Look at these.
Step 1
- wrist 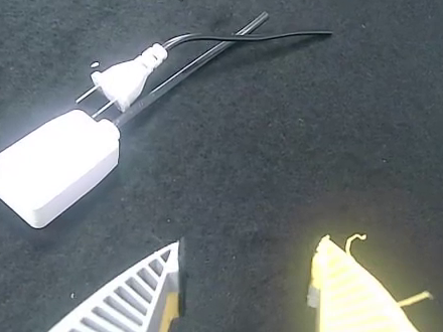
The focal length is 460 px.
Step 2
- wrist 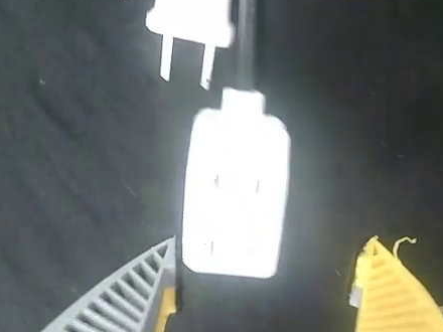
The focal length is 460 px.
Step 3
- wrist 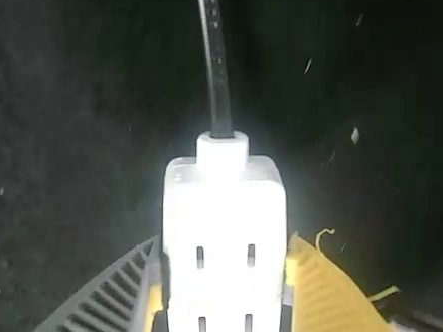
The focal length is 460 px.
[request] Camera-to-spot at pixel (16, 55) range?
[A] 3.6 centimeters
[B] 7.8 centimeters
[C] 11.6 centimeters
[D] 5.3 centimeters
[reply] C
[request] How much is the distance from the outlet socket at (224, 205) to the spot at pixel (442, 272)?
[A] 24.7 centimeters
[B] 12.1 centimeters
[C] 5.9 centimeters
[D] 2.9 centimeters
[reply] B
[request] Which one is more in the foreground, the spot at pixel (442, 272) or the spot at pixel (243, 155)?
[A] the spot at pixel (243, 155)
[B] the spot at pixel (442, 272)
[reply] A
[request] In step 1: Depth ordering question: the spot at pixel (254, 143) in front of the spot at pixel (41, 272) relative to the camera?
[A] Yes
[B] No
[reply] B
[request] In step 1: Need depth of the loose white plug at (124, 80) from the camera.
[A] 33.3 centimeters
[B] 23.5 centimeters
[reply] B
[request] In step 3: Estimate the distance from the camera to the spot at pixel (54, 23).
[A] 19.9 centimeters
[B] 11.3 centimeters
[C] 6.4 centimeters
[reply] B
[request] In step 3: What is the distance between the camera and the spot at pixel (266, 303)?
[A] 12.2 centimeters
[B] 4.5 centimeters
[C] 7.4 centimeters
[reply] A
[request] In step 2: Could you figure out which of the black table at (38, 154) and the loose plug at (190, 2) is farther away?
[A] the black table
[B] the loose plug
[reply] A
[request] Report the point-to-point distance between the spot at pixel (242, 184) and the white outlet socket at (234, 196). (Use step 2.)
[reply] 0.4 centimeters
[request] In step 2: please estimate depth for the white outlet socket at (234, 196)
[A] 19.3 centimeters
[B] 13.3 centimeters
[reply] B
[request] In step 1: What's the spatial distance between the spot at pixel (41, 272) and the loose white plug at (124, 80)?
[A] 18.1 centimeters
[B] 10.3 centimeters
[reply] B
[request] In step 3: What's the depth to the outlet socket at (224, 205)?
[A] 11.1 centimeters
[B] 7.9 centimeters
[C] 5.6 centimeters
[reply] A
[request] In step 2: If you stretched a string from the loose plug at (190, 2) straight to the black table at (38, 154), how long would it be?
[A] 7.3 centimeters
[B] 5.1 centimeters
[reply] A
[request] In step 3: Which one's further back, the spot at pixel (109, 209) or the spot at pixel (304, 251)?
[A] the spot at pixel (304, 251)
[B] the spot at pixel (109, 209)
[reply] B
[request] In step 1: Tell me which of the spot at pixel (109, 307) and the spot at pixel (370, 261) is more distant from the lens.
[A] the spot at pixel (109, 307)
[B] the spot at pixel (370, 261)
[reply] B
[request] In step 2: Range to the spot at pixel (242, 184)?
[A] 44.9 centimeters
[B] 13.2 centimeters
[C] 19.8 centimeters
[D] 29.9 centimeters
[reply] B
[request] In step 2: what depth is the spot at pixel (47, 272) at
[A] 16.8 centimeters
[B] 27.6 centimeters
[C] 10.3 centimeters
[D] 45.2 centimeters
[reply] A
